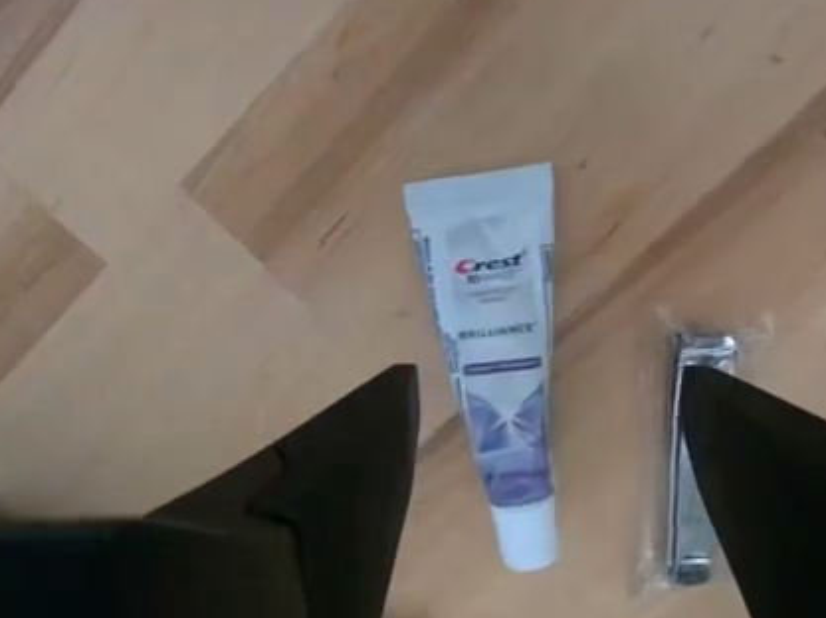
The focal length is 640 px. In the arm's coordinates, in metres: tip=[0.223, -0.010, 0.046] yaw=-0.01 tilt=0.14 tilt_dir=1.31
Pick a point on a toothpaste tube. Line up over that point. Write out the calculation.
Toothpaste tube: at (502, 385)
Spot straight below the gripper: (536, 337)
Offset right in the image: about -0.008 m
Offset up in the image: about -0.011 m
Image right, in the arm's axes = (cos(yaw), sin(yaw)) = (cos(-0.01), sin(-0.01)) = (1.000, -0.010)
Image up, in the arm's axes = (-sin(yaw), cos(yaw)) = (0.010, 1.000)
Move = offset right * image right + offset up * image up = -0.008 * (1.000, -0.010) + (-0.011) * (0.010, 1.000) = (-0.008, -0.011) m
Goal = tip + move = (0.223, -0.010) + (-0.008, -0.011) = (0.215, -0.021) m
Length of the move = sqrt((-0.008)^2 + (-0.011)^2) = 0.014 m
Lined up to begin with (within 0.02 m)? 0.014 < 0.02, so yes
